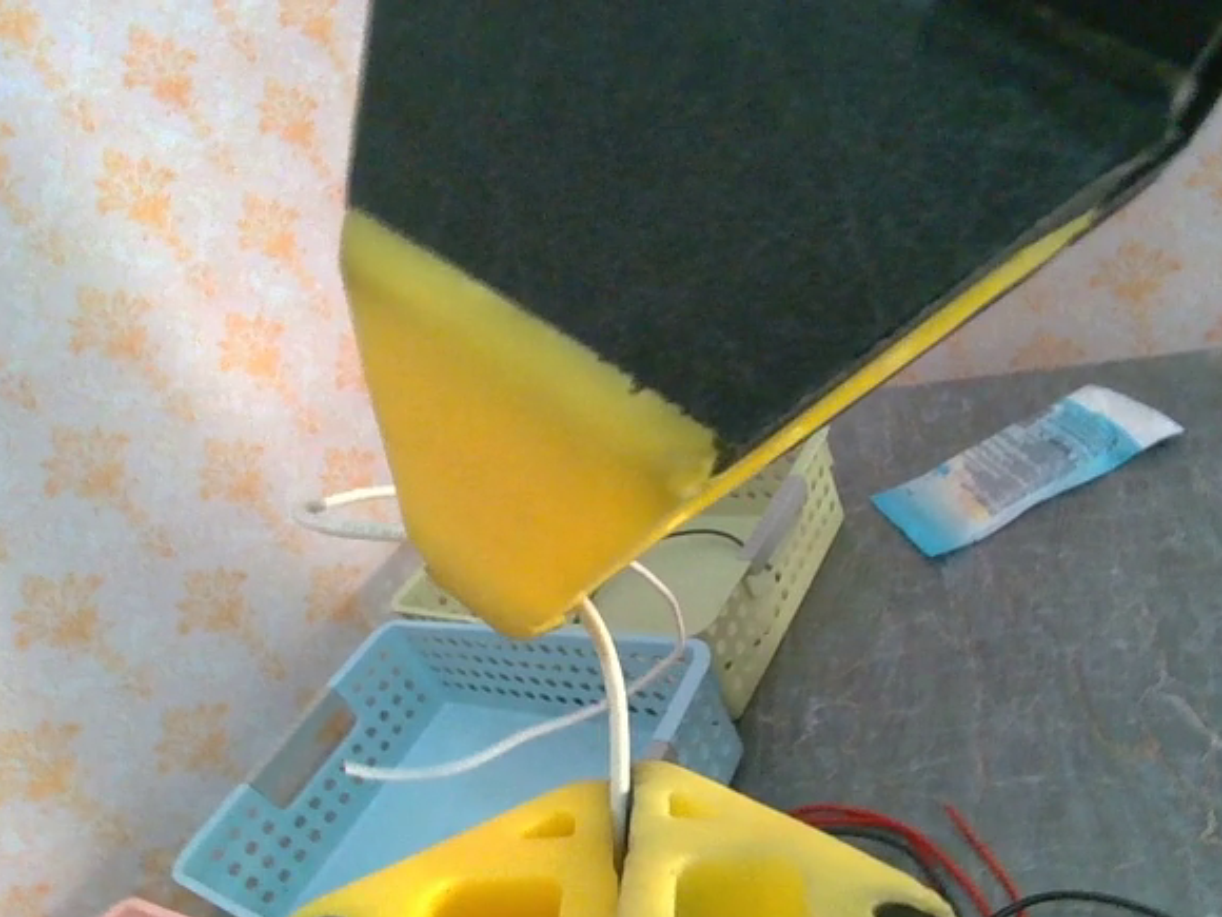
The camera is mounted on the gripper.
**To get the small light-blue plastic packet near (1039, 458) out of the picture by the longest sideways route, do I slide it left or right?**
Left.

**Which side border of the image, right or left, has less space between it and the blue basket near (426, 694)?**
Left.

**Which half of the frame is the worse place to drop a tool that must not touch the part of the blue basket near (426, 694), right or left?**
Left.

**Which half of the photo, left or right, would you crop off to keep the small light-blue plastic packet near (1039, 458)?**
Left.

